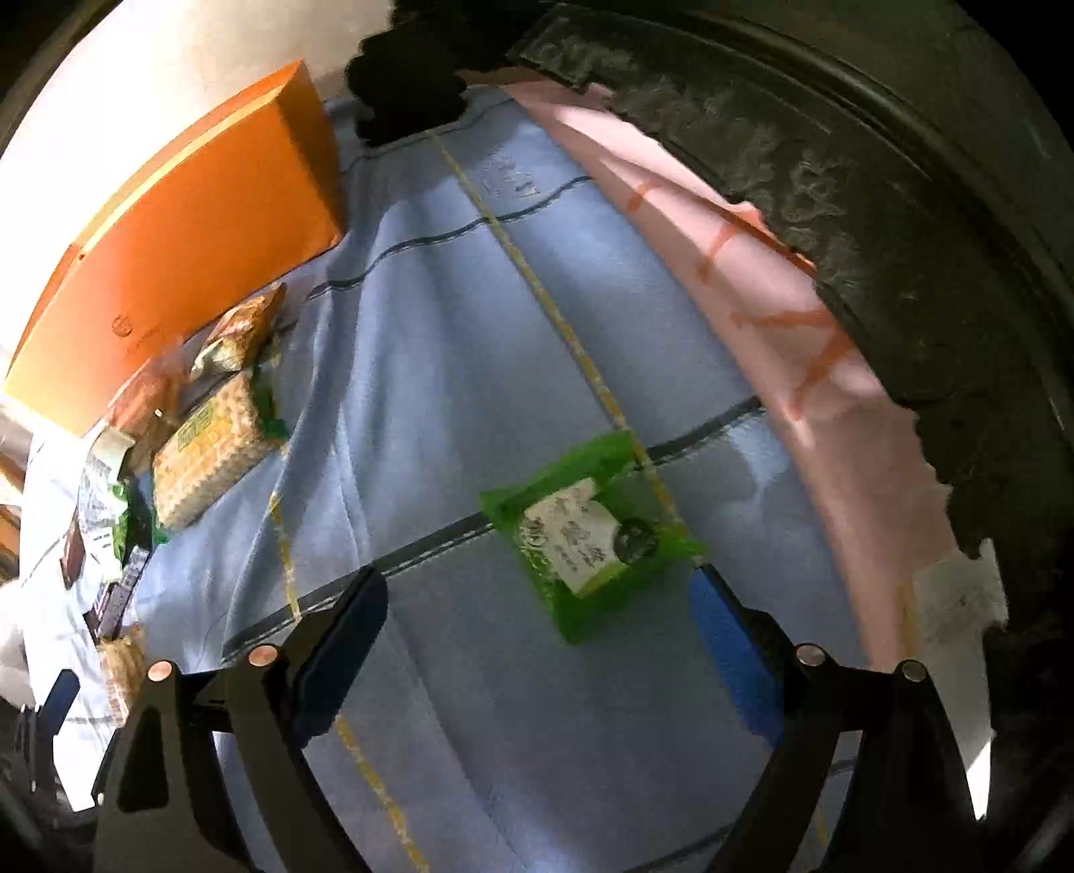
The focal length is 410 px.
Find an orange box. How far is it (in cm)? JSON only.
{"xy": [240, 198], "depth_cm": 14.7}
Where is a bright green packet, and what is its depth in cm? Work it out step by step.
Pixel: (587, 526)
Edges: (551, 465), (631, 591)
Span in the image = sqrt((631 - 551)**2 + (591 - 465)**2) = 149 px
Actual span ~ 5.1 cm
Depth = focal length * actual span / span in the image = 410 * 5.1 / 149 = 14.0 cm
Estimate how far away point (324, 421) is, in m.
0.167
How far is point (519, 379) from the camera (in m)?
0.166
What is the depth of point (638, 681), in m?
0.122
